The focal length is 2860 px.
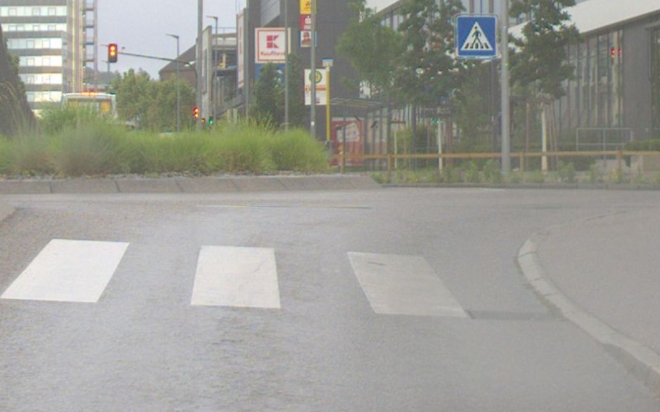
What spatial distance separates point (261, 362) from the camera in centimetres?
1298

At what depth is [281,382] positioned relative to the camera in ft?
41.8

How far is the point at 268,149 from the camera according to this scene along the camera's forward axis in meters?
34.5

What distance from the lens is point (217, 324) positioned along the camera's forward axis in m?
14.5

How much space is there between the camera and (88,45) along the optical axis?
9812 millimetres
